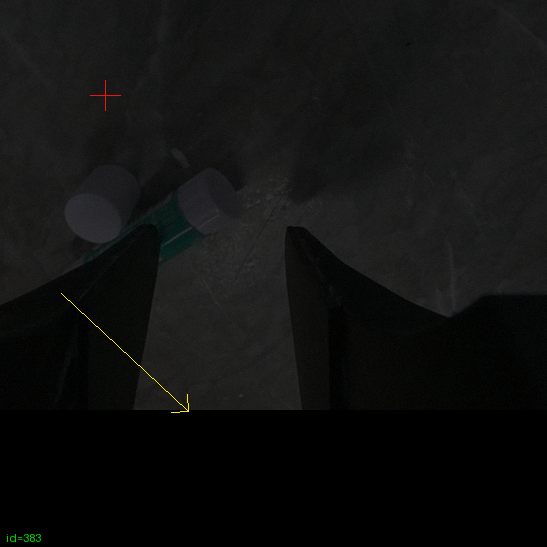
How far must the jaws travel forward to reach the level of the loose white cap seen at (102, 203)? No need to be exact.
7 mm
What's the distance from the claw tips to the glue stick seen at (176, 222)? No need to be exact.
15 mm
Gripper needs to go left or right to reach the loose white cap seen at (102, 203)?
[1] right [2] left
[2] left
